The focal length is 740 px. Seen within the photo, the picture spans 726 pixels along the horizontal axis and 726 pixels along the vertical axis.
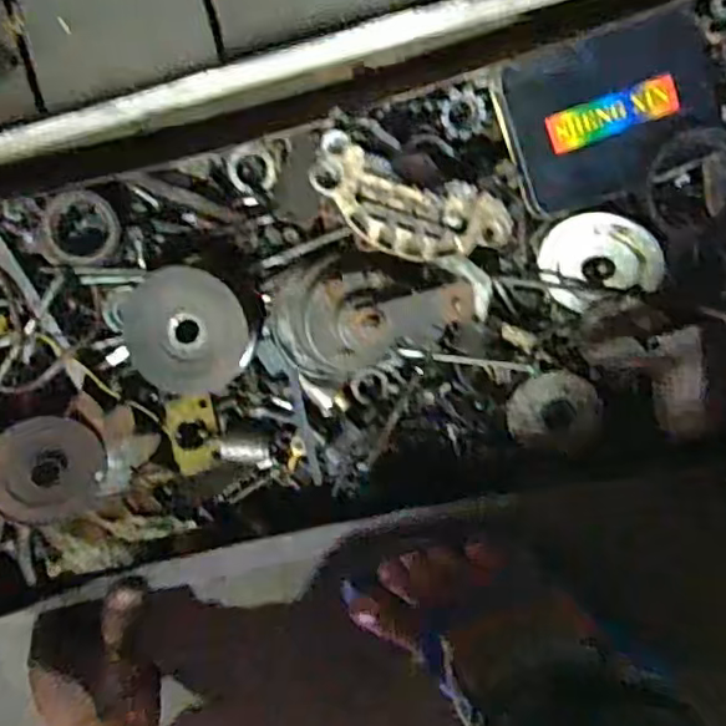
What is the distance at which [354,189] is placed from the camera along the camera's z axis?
404 mm

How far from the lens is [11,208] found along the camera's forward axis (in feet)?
1.55

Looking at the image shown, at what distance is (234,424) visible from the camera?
0.52 metres

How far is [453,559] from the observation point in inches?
20.10

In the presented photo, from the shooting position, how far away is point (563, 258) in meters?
0.47

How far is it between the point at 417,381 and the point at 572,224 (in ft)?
0.46

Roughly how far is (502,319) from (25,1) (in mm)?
323

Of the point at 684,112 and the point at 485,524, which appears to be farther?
the point at 485,524

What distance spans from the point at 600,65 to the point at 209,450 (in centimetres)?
34.9

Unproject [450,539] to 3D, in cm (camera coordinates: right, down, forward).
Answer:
(5.9, 12.0, 51.2)

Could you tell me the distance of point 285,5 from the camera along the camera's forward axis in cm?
36.4

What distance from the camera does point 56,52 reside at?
0.36 meters

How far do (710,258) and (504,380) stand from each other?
0.495ft

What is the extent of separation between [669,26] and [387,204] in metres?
0.20

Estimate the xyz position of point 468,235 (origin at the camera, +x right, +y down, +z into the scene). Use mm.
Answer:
(60, -72, 422)

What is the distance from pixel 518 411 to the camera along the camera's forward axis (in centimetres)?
50.2

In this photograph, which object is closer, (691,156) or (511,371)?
(691,156)

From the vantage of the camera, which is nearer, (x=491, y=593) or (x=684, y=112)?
(x=684, y=112)

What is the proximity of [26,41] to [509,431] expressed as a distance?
369 millimetres

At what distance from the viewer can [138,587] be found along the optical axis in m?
0.51

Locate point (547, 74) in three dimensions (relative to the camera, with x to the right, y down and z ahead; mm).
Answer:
(109, -171, 439)
